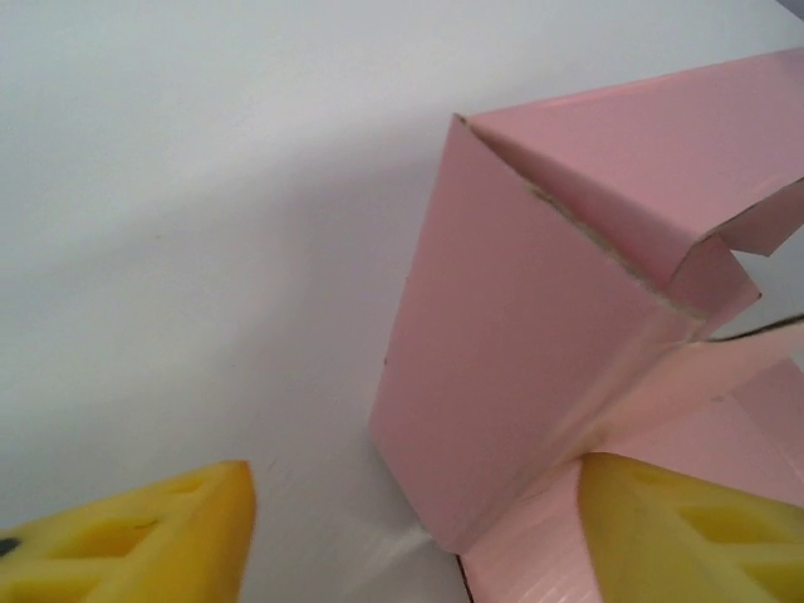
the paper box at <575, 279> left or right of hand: right
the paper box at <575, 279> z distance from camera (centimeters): 6.2
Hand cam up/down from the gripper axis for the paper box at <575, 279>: up
